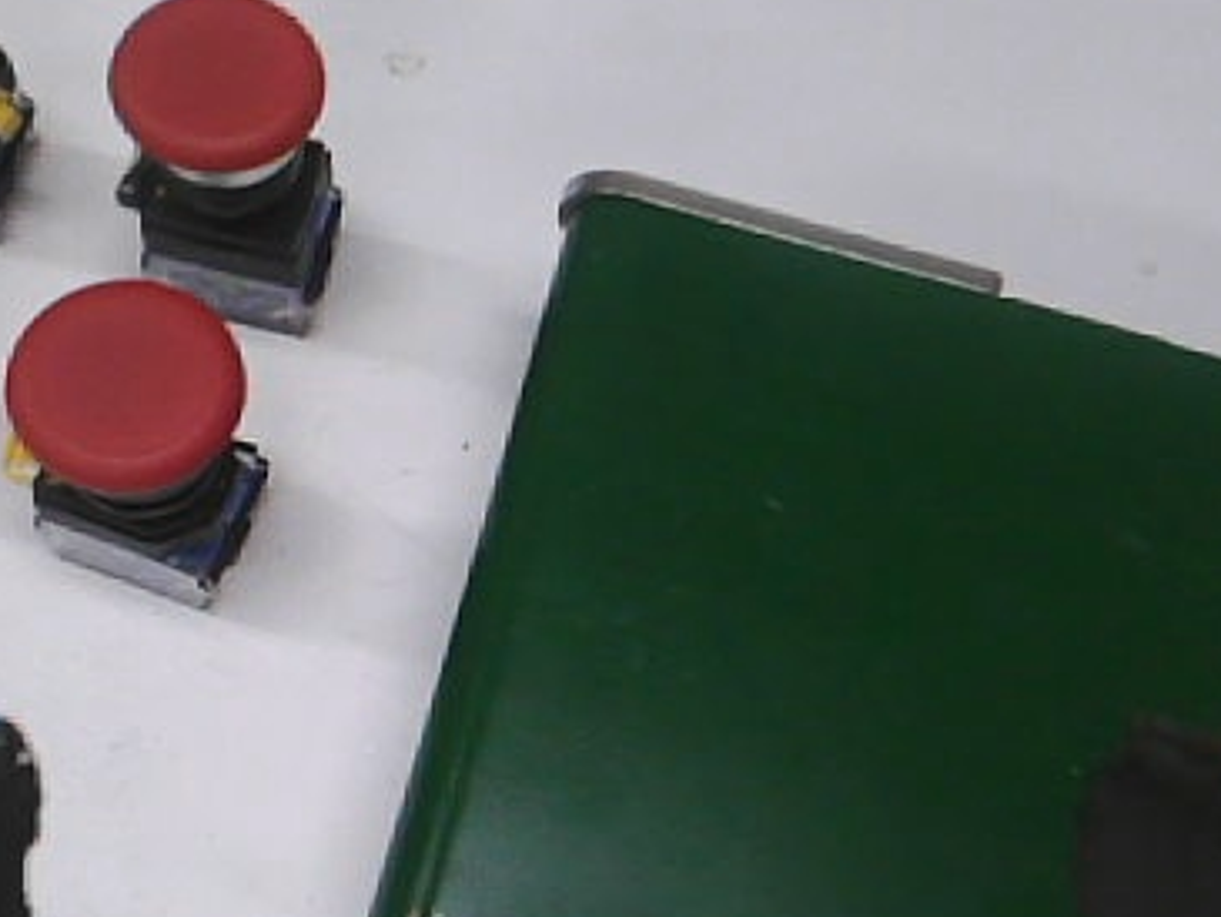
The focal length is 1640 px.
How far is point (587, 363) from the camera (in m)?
0.288
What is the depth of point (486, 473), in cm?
35.2
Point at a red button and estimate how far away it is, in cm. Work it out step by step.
Location: (125, 386)
Opposite edges: (22, 440), (228, 337)
Size in the image = sqrt((228 - 22)^2 + (440 - 337)^2) = 230 px
True size ≈ 3.7 cm
Distance = focal length * true size / size in the image = 1640 * 3.7 / 230 = 26.4 cm
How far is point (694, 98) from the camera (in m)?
0.393
